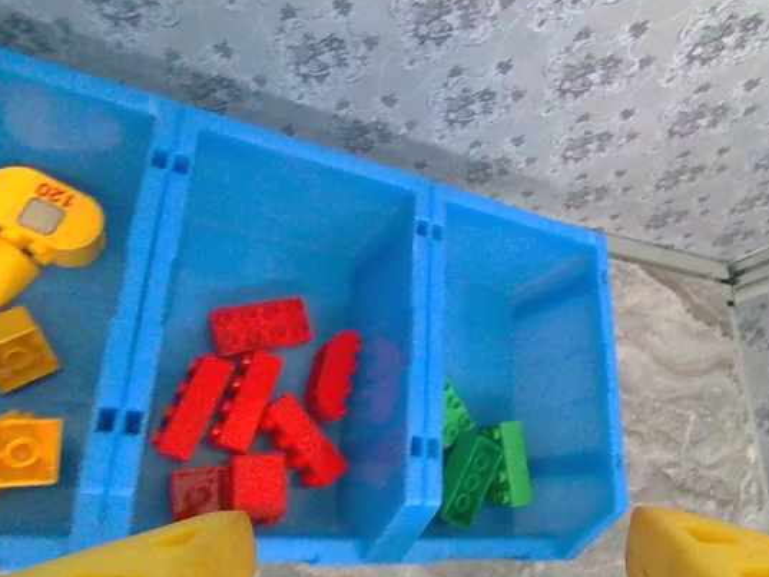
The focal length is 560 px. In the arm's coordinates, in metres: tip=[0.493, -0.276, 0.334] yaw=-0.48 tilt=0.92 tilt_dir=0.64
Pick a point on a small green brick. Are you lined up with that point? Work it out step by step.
Small green brick: at (457, 421)
Spot straight below the gripper: (196, 537)
Gap right in the picture ≈ 0.174 m
Gap up in the picture ≈ 0.085 m
Picture right, in the arm's axes = (cos(yaw), sin(yaw)) = (cos(-0.48), sin(-0.48)) = (0.887, -0.462)
Picture up, in the arm's axes = (-sin(yaw), cos(yaw)) = (0.462, 0.887)
Move = gap right × picture right + gap up × picture up = 0.174 × (0.887, -0.462) + 0.085 × (0.462, 0.887) = (0.194, -0.005) m
New position = tip + move = (0.493, -0.276) + (0.194, -0.005) = (0.687, -0.281) m
Length of the move = √(0.194² + (-0.005)²) = 0.194 m
Lined up (within 0.02 m)? 0.194 ≥ 0.02, so no
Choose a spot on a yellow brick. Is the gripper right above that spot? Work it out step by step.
Yellow brick: at (12, 351)
Spot straight below the gripper: (196, 537)
Gap right in the picture ≈ -0.112 m
Gap up in the picture ≈ 0.096 m
Picture right, in the arm's axes = (cos(yaw), sin(yaw)) = (cos(-0.48), sin(-0.48)) = (0.887, -0.462)
Picture up, in the arm's axes = (-sin(yaw), cos(yaw)) = (0.462, 0.887)
Move = gap right × picture right + gap up × picture up = -0.112 × (0.887, -0.462) + 0.096 × (0.462, 0.887) = (-0.055, 0.137) m
New position = tip + move = (0.493, -0.276) + (-0.055, 0.137) = (0.438, -0.139) m
Length of the move = √((-0.055)² + 0.137²) = 0.148 m
Lined up (within 0.02 m)? 0.148 ≥ 0.02, so no
